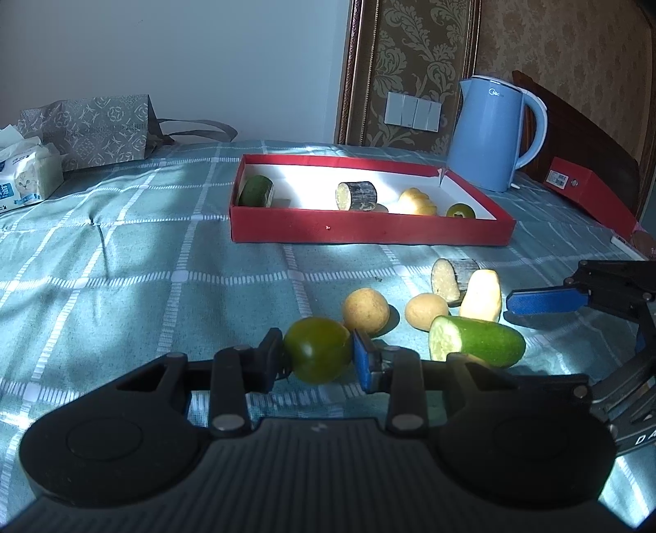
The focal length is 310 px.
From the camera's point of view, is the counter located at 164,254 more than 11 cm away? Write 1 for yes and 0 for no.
1
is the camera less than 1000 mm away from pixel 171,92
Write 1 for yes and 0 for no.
1
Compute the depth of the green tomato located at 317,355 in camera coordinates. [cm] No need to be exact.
In this image, the depth of the green tomato located at 317,355 is roughly 13 cm.
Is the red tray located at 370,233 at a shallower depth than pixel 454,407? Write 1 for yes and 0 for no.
0
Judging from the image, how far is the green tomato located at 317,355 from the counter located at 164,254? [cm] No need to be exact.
A string stretched from the green tomato located at 317,355 to the counter located at 164,254 would measure 17 cm.
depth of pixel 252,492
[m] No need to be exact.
In this image, the depth of pixel 252,492 is roughly 0.04 m.
